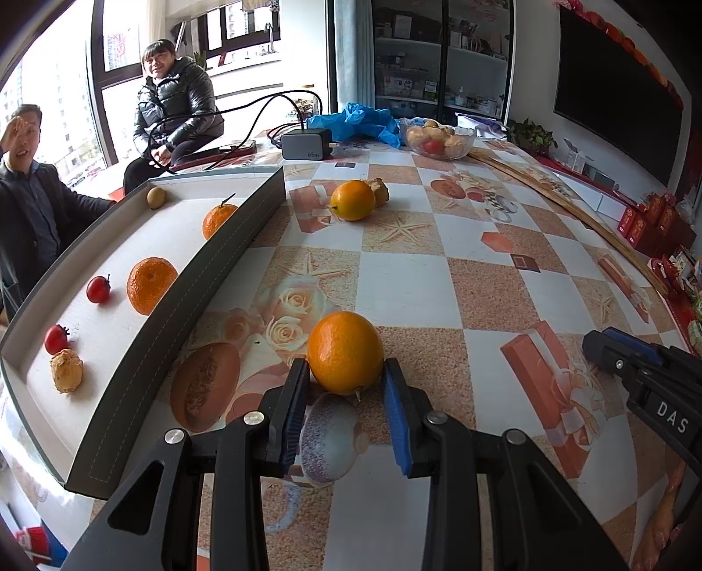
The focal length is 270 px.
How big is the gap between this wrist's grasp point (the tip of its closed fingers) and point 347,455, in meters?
0.043

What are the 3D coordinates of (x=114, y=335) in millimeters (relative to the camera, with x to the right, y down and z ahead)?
(-161, 25, 137)

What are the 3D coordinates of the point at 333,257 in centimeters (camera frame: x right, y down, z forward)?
(-0.7, -2.9, 18.8)

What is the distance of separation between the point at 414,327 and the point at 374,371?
5.3 centimetres

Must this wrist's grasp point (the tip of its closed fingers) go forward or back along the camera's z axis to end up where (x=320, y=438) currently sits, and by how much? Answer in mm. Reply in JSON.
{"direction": "back", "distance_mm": 24}

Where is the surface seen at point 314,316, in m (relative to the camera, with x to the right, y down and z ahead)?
(-0.017, 0.010, 0.152)

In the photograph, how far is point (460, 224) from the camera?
0.221 m

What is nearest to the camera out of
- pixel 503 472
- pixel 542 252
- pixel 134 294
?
pixel 503 472

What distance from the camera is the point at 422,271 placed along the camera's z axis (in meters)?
0.178

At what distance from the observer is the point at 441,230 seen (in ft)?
0.696

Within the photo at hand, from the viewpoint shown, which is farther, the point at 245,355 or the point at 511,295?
the point at 511,295

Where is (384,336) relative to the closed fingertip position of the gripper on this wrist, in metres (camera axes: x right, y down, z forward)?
(0.022, -0.015, 0.013)

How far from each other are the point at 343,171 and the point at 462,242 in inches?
6.94

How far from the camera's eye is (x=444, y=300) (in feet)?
0.524

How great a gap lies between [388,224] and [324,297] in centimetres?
9.6

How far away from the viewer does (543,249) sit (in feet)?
0.660

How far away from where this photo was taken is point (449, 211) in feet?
0.775

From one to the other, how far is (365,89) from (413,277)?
1.606 metres

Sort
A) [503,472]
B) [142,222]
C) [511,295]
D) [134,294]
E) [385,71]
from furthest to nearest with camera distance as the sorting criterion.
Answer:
1. [385,71]
2. [142,222]
3. [511,295]
4. [134,294]
5. [503,472]

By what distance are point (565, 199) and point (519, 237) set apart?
21.7 cm

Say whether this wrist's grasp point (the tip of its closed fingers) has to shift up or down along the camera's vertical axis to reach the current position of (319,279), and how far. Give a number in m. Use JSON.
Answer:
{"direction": "up", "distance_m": 0.048}

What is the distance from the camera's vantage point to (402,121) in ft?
1.191

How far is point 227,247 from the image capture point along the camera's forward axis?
0.170 m

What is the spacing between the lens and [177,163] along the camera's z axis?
14.99 inches

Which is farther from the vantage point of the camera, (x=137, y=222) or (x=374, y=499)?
(x=137, y=222)

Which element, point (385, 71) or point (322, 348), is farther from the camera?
point (385, 71)

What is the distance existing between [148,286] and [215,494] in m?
0.135
